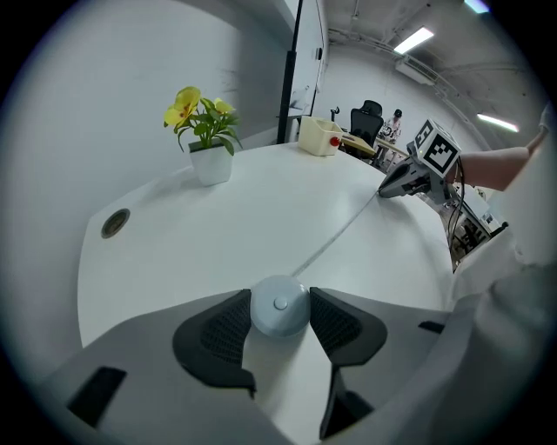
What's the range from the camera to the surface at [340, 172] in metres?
0.322 metres

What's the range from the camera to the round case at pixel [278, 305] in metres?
0.086 metres

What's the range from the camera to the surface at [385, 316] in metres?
0.040 metres

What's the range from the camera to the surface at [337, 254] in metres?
0.154 metres

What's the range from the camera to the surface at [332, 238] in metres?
0.170 metres

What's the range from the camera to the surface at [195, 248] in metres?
0.137 metres

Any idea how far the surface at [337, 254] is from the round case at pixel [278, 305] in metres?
0.103 metres

